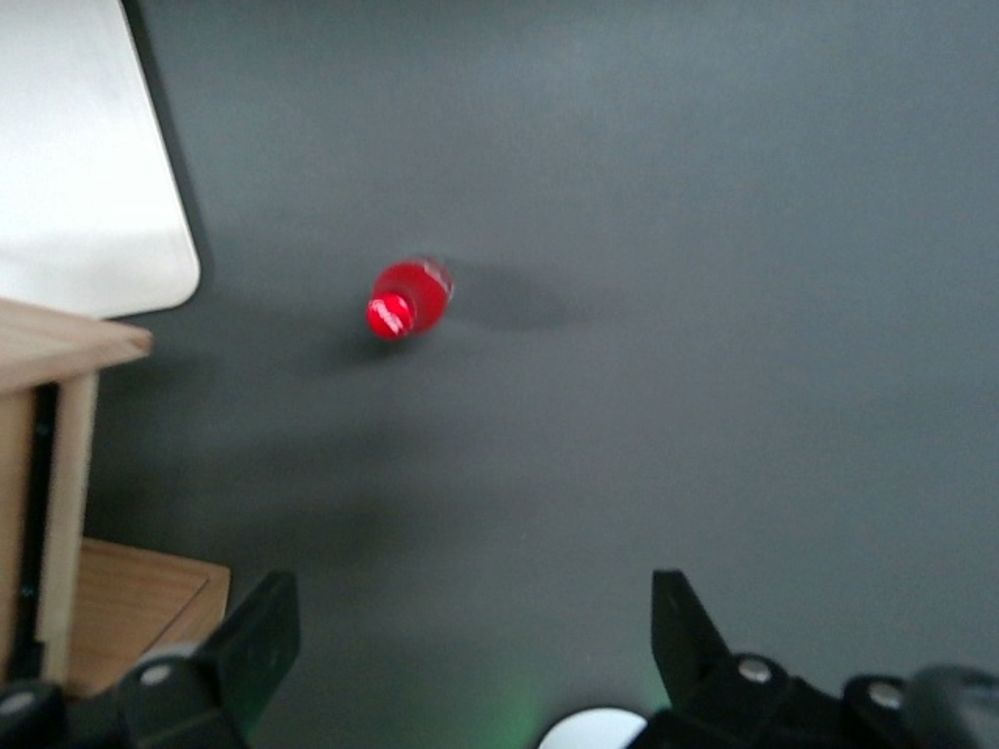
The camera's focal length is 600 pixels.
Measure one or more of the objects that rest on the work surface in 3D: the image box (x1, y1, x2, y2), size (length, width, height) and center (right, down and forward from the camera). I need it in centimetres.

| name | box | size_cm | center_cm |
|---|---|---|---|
| red bottle | [367, 257, 453, 340] | [4.6, 4.4, 15.9] | [-5.9, -6.3, 44.9] |

